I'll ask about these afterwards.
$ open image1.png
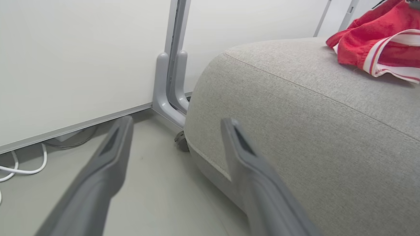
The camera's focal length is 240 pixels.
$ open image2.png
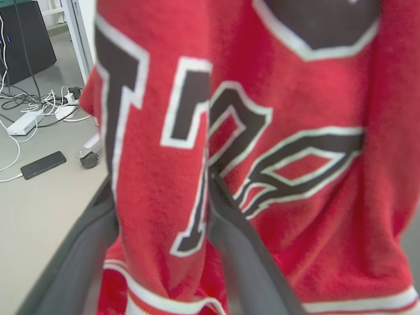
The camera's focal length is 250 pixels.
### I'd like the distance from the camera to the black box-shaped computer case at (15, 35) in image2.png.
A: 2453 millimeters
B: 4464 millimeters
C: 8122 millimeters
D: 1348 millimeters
D

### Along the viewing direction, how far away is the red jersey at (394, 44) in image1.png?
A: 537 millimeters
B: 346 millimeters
B

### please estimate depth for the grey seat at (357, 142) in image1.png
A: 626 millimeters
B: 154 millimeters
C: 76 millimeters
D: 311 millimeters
D

